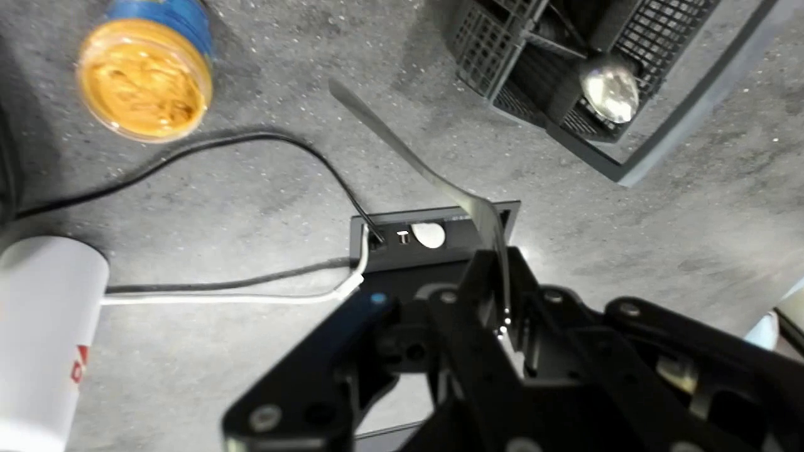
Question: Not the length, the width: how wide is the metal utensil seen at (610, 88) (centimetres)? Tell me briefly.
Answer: The true width of the metal utensil seen at (610, 88) is 3.9 centimetres.

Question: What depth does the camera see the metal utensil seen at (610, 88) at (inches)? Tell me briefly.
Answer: The depth of the metal utensil seen at (610, 88) is 13.9 inches.

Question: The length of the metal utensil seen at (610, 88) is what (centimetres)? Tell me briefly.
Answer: At full length, the metal utensil seen at (610, 88) measures close to 5.6 centimetres.

